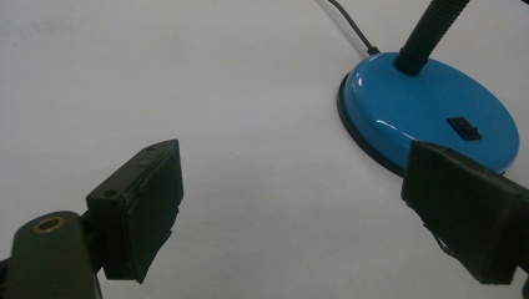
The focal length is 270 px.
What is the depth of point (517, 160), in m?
0.22
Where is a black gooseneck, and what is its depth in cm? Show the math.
Location: (429, 29)
Edges: (418, 24), (440, 39)
Span in pixels = √((440 - 418)² + (39 - 24)²) = 27 px
Physical span ≈ 2.1 cm
Distance = focal length · physical span / span in pixels = 270 · 2.1 / 27 = 21.0 cm
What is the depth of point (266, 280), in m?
0.14
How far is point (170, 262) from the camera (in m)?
0.14
